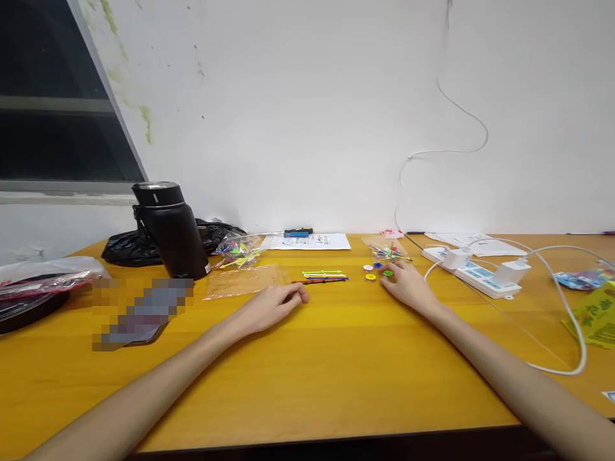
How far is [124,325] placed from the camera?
18.21 inches

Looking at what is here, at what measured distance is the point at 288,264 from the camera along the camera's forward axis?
53.5 centimetres

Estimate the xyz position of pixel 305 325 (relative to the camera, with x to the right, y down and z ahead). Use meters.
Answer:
(-0.002, 0.208, 0.338)

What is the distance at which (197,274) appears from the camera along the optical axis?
470 millimetres

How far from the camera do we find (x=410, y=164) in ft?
2.001

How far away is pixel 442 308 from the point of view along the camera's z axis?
0.324m

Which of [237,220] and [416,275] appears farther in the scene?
[237,220]

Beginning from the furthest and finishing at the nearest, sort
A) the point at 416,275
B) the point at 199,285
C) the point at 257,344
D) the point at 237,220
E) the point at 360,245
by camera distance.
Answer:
1. the point at 237,220
2. the point at 360,245
3. the point at 199,285
4. the point at 416,275
5. the point at 257,344

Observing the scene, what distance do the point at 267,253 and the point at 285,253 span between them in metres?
0.051

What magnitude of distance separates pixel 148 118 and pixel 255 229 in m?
0.480

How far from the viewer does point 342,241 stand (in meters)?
0.657

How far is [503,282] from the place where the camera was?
1.384 feet

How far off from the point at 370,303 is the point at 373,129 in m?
0.597

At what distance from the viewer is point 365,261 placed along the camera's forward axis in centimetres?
55.1

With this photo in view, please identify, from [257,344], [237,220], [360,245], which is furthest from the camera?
[237,220]

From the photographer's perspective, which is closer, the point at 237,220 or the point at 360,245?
the point at 360,245

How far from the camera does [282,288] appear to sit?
14.24 inches

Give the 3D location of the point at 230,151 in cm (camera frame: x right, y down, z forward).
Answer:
(-22.6, -31.2, 60.5)

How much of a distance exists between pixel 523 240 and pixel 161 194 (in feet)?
3.981

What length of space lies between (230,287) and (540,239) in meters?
1.165

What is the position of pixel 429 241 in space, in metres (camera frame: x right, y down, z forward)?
(0.427, 0.054, 0.686)

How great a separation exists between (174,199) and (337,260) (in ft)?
1.350
